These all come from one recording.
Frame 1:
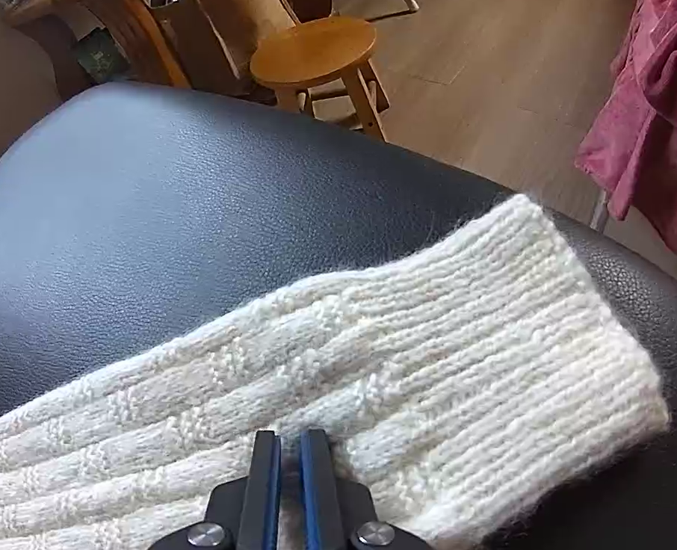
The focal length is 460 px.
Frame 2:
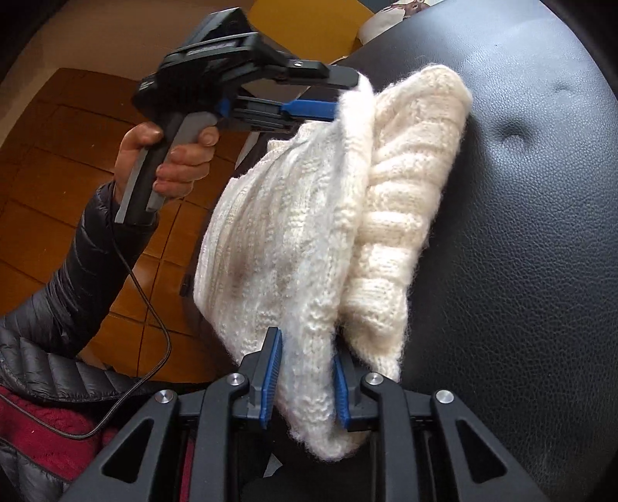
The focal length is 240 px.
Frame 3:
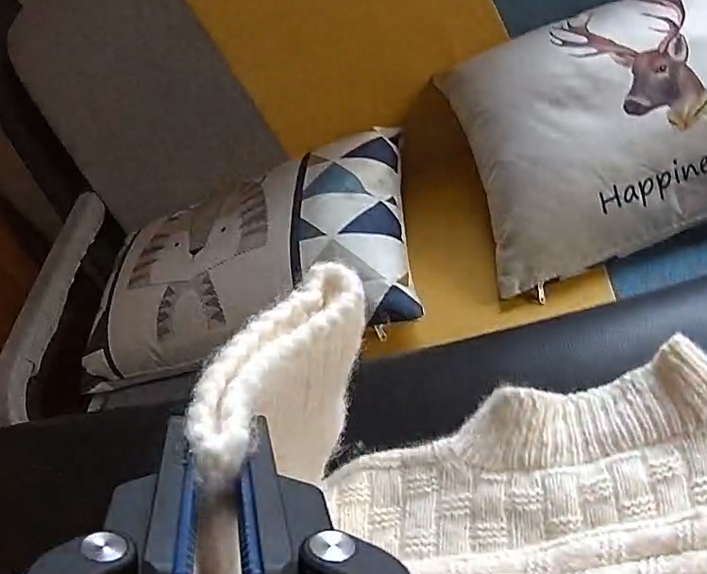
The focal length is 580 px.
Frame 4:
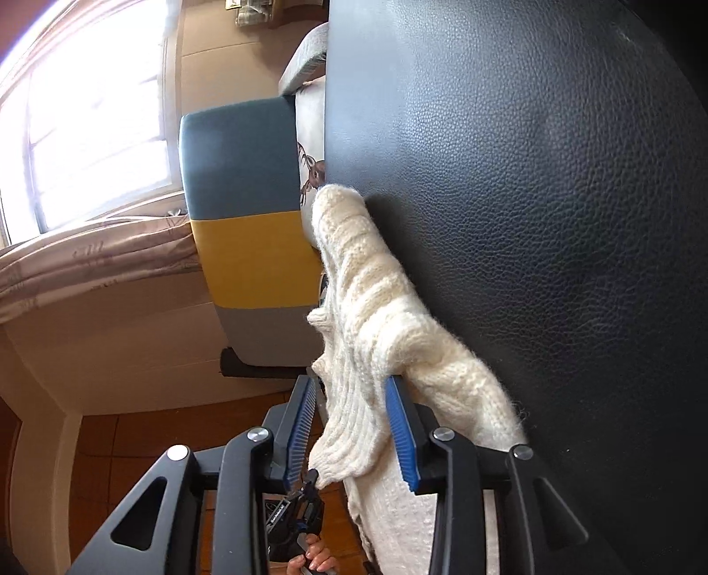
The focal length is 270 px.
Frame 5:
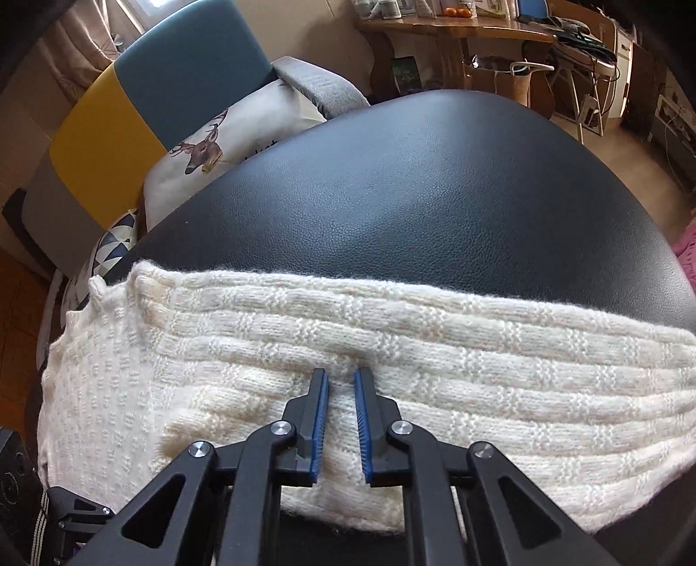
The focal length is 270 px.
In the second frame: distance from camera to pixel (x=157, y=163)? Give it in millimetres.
156
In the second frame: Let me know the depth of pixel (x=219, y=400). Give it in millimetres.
65
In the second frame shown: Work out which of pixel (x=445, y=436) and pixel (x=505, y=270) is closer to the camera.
pixel (x=445, y=436)
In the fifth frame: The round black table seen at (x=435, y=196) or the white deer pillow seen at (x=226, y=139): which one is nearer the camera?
round black table
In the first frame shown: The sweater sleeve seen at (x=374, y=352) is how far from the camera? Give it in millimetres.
124
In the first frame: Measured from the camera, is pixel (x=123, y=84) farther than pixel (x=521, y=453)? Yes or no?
Yes.
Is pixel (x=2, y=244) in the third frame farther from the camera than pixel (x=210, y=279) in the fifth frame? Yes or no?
Yes.
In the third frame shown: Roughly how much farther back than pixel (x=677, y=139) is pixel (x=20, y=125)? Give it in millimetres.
417
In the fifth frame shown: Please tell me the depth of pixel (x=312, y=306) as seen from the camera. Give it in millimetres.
135
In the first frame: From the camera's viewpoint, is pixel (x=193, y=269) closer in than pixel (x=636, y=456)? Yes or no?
No.
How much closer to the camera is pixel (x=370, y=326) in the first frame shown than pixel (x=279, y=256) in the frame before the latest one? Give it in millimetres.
776
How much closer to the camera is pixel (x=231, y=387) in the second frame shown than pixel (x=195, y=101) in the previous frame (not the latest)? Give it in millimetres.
632
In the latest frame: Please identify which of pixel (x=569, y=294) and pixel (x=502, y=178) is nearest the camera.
pixel (x=569, y=294)
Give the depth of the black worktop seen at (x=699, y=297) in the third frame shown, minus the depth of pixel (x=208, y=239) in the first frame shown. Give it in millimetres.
142
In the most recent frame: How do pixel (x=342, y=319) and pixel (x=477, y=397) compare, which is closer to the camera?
pixel (x=477, y=397)
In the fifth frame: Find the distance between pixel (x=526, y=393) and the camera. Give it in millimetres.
93
